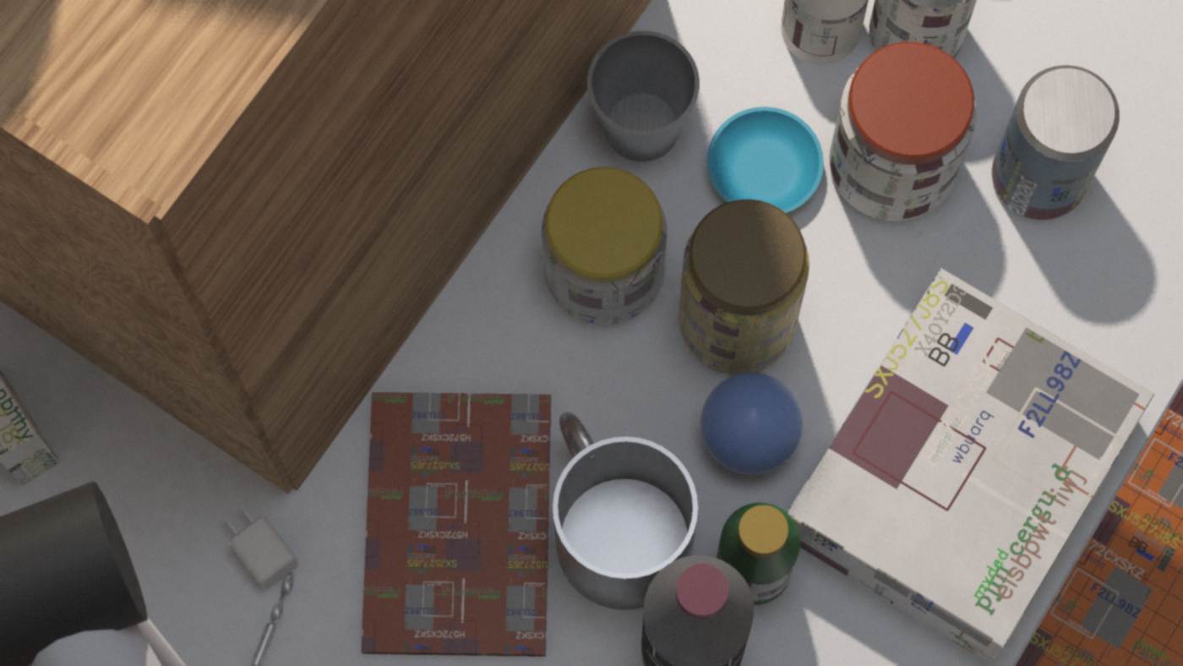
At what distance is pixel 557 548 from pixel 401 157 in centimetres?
31.7

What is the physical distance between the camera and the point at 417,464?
1.71 m

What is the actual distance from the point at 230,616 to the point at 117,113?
0.56m

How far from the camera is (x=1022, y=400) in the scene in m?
1.66

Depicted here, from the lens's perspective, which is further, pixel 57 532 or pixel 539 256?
pixel 539 256

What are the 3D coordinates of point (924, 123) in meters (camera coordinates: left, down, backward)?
(-0.213, -0.134, -1.658)

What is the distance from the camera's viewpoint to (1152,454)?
2572 mm

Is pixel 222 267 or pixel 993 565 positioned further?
pixel 993 565

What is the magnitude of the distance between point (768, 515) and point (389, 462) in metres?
0.27

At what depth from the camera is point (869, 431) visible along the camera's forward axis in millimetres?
1658

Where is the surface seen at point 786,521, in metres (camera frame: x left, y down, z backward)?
(-0.119, 0.115, -1.586)

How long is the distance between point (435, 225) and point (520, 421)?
0.516 feet

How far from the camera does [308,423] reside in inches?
64.50

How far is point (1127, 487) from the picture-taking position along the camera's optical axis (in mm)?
2563

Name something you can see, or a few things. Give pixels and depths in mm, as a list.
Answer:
- bottle [760,548]: 1581 mm
- jar [742,286]: 1602 mm

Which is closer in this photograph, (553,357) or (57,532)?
(57,532)

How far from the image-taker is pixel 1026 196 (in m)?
1.73

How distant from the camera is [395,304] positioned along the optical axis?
166.1 cm
